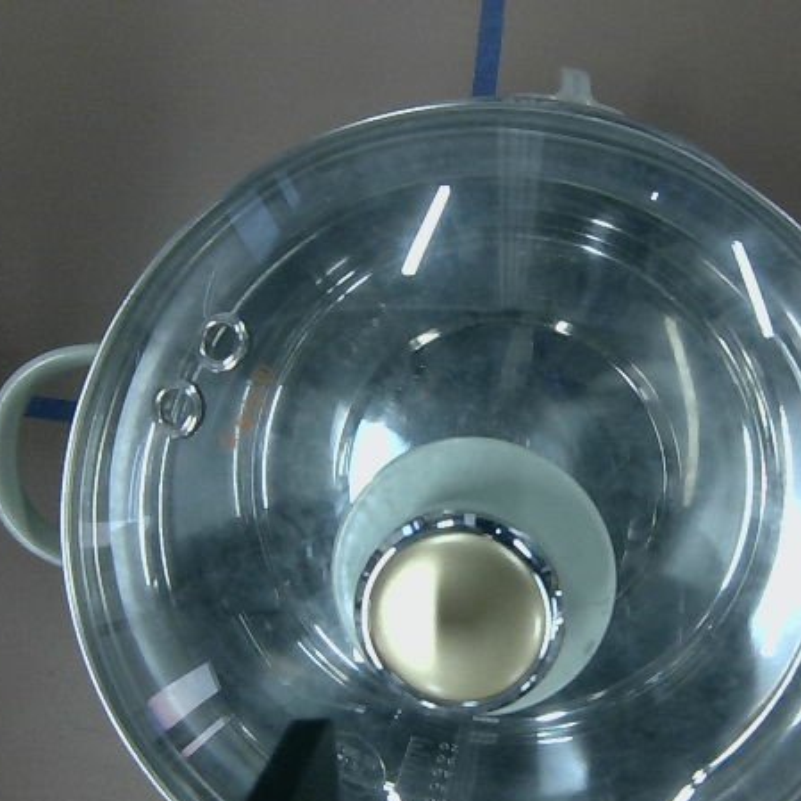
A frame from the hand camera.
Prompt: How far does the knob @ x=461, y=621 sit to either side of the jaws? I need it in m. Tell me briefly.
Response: It's 0.024 meters left.

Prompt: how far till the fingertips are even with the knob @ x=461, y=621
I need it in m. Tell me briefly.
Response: About 0.011 meters.

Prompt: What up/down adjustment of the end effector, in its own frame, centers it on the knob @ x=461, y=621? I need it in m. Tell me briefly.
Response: Looks like 0.018 meters up.

